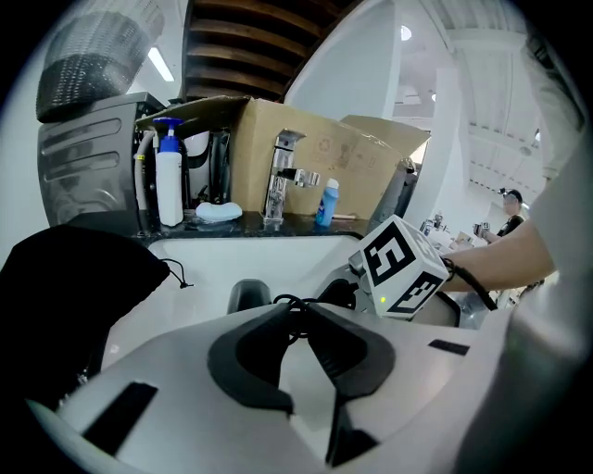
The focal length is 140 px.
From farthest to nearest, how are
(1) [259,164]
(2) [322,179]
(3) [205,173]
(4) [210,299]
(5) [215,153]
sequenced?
(5) [215,153] → (3) [205,173] → (2) [322,179] → (1) [259,164] → (4) [210,299]

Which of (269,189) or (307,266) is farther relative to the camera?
(307,266)

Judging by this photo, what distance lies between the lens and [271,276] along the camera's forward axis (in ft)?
0.993

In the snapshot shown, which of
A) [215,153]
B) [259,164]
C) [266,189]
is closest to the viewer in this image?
[259,164]

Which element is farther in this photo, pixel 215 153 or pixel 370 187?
pixel 215 153

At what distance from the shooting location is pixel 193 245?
0.202 meters

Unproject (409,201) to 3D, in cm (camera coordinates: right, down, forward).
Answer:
(118.2, -37.9, 125.9)

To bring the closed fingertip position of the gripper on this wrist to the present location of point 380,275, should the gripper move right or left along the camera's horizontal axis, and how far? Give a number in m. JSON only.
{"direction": "right", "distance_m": 0.073}

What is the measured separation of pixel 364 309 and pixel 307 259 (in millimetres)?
192

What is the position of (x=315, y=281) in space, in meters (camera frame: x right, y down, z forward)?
(0.045, 0.125, 0.372)

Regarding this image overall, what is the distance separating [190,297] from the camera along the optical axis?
0.197 m

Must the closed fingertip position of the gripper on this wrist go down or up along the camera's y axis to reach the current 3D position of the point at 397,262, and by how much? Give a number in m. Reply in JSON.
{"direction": "up", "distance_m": 0.029}

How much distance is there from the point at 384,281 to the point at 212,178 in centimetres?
176.1

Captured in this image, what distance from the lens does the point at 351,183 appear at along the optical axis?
1.341ft

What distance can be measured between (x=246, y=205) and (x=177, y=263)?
20.2 centimetres

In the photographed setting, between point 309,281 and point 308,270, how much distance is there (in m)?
0.038

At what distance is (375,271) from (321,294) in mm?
117

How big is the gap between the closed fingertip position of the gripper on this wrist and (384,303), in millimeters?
72

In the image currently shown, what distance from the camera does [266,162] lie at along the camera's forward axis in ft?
0.940

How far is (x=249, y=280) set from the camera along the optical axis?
0.272 m

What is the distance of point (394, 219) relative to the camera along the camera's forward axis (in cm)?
13.1

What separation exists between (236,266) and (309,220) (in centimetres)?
21.1

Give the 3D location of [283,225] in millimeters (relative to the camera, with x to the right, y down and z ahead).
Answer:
(-35, -24, 299)

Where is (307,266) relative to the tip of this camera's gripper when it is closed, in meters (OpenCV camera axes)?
(0.012, 0.020, 0.230)

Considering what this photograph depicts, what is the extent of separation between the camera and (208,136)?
0.929 meters

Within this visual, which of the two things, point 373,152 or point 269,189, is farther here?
point 373,152

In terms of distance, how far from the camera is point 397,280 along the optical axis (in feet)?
0.347
